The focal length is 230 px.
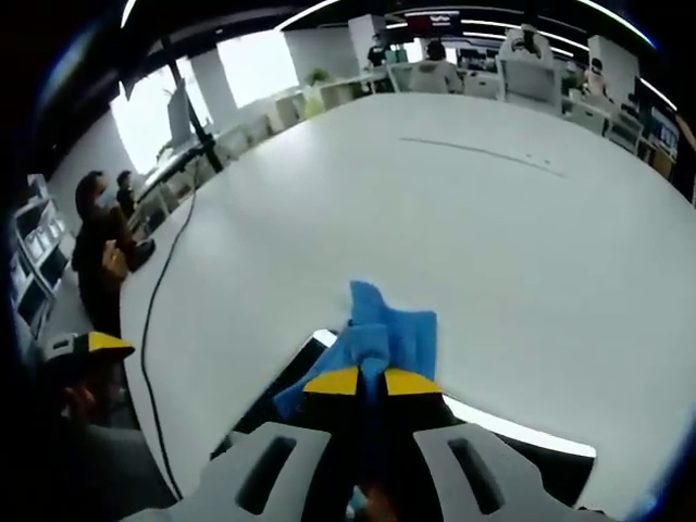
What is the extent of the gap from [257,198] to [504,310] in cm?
35.4

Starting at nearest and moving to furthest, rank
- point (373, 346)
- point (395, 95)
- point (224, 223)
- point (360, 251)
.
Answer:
point (373, 346)
point (360, 251)
point (224, 223)
point (395, 95)

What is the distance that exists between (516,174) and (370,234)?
0.739 feet

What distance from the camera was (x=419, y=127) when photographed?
40.1 cm

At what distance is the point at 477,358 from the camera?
124 mm

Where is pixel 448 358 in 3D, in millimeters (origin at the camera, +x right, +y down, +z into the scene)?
(57, 58, 129)

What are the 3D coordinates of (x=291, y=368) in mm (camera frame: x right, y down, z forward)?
(-46, 70, 142)

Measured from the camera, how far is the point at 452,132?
362 mm

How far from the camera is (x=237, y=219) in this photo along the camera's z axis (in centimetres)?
30.0

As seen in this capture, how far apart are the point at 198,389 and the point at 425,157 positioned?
0.394 m

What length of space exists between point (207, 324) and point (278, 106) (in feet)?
14.289

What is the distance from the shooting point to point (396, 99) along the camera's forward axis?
67.0cm

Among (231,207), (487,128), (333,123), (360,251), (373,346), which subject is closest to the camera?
(373,346)

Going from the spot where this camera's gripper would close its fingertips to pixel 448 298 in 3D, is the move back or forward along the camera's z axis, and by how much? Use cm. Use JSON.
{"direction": "forward", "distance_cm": 2.9}

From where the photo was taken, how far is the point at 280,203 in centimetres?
29.5

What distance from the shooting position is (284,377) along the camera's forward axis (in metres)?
0.138

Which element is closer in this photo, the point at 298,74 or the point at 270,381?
the point at 270,381

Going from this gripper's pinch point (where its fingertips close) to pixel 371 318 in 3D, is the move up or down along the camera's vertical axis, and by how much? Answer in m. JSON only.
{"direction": "up", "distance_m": 0.028}

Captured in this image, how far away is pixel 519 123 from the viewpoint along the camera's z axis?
0.386 m

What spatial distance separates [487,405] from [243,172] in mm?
571

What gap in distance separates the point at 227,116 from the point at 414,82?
149.45 inches

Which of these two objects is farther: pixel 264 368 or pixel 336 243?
pixel 336 243

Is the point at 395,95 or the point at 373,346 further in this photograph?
the point at 395,95

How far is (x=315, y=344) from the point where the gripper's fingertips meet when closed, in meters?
0.047

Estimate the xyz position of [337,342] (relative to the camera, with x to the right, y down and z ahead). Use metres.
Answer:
(-0.012, 0.044, 0.127)

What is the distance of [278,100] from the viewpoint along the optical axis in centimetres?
309.4

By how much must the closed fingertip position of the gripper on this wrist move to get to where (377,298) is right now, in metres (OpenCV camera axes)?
(-0.001, -0.037, 0.003)
